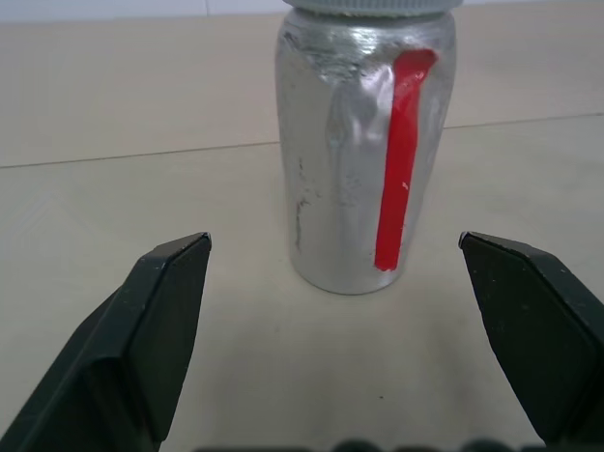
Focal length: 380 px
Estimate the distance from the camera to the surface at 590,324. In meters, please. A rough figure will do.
About 0.06 meters

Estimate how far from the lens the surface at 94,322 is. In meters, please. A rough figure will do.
About 0.06 meters

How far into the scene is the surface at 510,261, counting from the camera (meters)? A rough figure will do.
About 0.08 meters

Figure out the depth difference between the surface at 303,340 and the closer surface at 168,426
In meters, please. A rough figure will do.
About 0.06 meters

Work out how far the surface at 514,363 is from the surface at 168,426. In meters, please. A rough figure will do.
About 0.07 meters

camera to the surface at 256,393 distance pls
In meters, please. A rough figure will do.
About 0.12 meters

